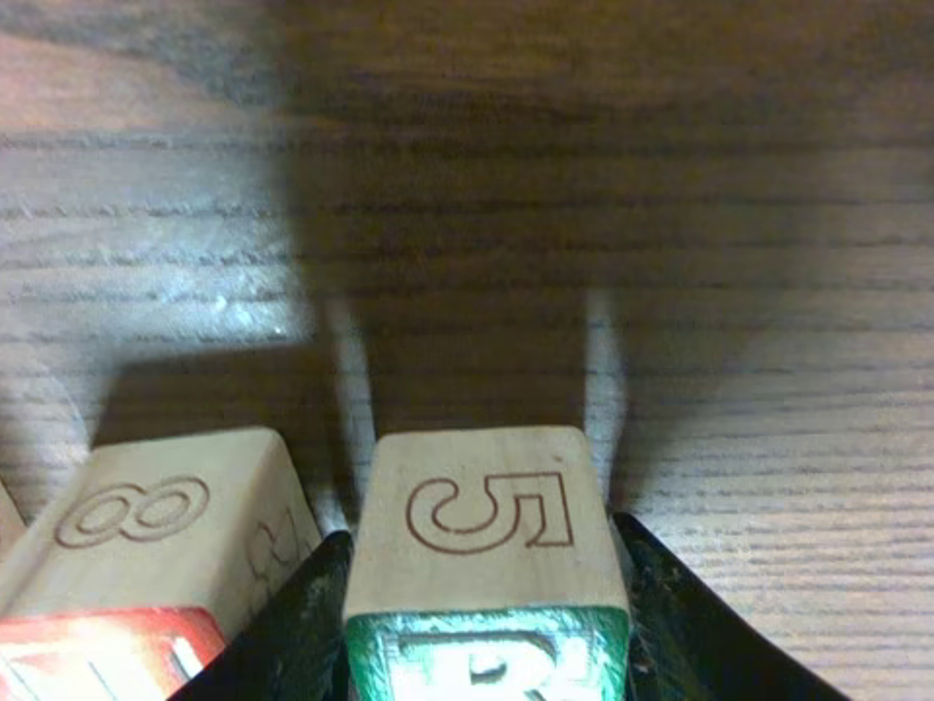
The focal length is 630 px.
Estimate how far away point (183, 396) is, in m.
0.087
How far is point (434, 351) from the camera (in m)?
0.084
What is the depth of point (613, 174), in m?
0.072
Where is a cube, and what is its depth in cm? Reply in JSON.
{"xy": [487, 602], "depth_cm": 7.2}
